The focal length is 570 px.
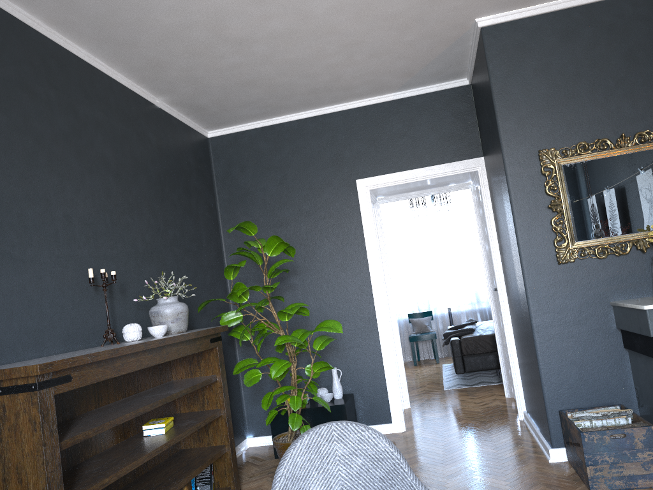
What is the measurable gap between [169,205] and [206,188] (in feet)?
2.74

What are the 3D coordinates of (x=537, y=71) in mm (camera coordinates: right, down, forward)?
(1428, -1230, 3818)

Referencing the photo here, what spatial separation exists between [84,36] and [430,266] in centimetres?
708

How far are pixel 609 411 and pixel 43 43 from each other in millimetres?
3895

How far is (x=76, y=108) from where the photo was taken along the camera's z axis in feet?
11.1

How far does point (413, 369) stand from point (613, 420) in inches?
213

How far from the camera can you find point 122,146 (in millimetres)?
3840

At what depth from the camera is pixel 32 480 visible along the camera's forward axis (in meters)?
2.10

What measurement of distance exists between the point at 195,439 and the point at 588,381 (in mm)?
2650

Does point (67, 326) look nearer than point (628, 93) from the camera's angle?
Yes

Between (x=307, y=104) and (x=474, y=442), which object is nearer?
(x=474, y=442)

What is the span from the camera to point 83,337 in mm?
3114

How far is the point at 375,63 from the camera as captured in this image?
4.39m

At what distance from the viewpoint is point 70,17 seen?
124 inches

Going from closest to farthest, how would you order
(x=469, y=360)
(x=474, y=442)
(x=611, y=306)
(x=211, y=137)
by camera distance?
(x=611, y=306) < (x=474, y=442) < (x=211, y=137) < (x=469, y=360)

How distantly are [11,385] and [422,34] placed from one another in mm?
3340

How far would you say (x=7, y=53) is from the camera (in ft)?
9.40

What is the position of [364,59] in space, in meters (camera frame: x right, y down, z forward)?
(0.29, -1.47, 4.29)

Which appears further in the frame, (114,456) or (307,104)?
(307,104)

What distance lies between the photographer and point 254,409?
526 centimetres

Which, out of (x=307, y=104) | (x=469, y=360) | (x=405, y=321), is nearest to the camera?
(x=307, y=104)

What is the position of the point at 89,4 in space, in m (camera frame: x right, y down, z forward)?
(-1.28, -1.34, 3.05)

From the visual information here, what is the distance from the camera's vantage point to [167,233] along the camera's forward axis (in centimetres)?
431
